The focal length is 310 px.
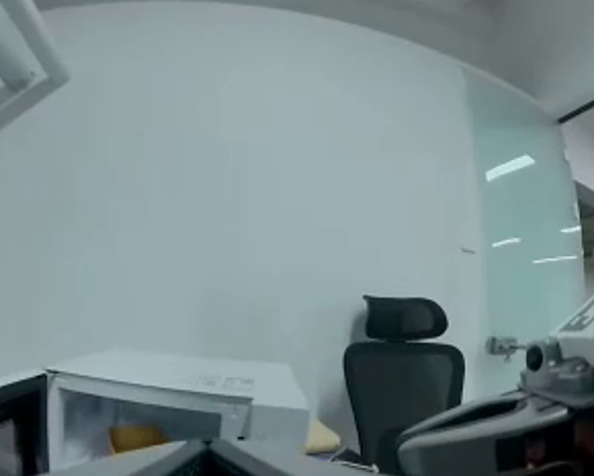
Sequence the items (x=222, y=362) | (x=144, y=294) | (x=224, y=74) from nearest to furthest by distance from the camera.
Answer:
(x=222, y=362), (x=144, y=294), (x=224, y=74)

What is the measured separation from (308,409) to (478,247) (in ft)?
4.524

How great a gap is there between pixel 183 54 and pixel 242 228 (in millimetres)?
842

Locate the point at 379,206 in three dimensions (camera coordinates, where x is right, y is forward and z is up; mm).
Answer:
(344, 1331, 134)

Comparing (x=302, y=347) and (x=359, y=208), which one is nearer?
(x=302, y=347)

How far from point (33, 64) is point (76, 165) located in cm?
57.4

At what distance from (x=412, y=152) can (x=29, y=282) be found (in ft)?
5.580

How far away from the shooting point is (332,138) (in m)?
1.339

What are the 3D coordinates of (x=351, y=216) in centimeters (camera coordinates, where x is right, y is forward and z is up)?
(21.7, 128.0, 8.7)

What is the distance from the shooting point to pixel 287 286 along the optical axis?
1.141m

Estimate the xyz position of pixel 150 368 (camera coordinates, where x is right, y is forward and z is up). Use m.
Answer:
(-0.261, 0.484, -0.236)

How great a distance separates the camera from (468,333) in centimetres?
134.1

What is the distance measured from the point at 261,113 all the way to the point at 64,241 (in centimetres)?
93.0

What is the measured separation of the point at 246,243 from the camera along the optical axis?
1131mm

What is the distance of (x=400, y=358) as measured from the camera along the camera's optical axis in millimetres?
1038

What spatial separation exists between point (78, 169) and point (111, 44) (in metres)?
0.650

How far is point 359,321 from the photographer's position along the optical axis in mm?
1194

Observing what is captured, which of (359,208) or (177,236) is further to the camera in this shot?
(359,208)

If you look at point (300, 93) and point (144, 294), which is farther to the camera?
point (300, 93)

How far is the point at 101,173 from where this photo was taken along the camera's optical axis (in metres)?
1.030

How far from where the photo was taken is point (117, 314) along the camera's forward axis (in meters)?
0.938

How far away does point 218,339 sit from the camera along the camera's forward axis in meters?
1.024

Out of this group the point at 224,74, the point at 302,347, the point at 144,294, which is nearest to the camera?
the point at 144,294
